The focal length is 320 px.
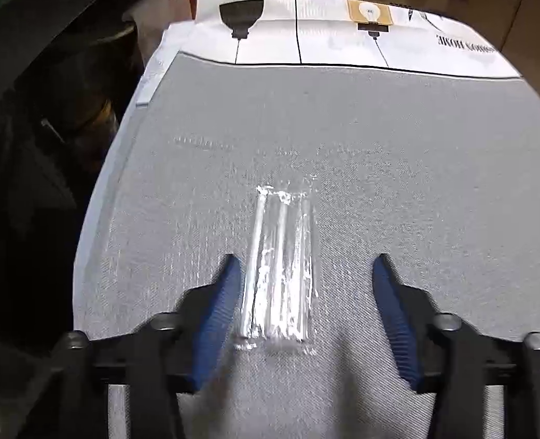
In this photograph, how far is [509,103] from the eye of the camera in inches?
10.46

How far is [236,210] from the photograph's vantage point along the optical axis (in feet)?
0.667

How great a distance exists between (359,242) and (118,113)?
35.2cm

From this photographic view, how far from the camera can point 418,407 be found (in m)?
0.138

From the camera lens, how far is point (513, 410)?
0.154ft

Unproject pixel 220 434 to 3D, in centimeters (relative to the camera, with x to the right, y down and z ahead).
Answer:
(-2.8, 10.9, 13.4)

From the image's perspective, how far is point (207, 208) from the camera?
20.3 centimetres

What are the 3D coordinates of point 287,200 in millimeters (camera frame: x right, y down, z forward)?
(11, -12, 208)

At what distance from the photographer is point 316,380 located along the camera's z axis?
151 millimetres

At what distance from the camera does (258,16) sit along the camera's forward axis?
32.6 cm

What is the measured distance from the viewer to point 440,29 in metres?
0.328

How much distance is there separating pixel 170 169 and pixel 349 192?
12.4 centimetres

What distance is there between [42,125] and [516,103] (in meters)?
0.563

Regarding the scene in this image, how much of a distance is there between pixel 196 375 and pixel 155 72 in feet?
0.964

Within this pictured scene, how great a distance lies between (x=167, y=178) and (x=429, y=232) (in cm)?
18.0

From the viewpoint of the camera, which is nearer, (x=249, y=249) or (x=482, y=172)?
(x=249, y=249)

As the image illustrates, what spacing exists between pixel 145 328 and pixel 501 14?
1088 mm

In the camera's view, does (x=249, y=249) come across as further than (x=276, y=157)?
No

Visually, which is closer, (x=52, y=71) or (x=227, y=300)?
(x=227, y=300)

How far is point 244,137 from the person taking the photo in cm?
23.8

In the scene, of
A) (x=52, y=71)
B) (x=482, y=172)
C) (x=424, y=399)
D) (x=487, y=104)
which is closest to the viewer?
(x=424, y=399)

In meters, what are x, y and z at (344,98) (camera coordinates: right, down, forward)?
(0.067, -0.109, 0.268)

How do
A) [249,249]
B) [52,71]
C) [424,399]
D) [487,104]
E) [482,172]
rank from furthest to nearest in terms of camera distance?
[52,71] → [487,104] → [482,172] → [249,249] → [424,399]
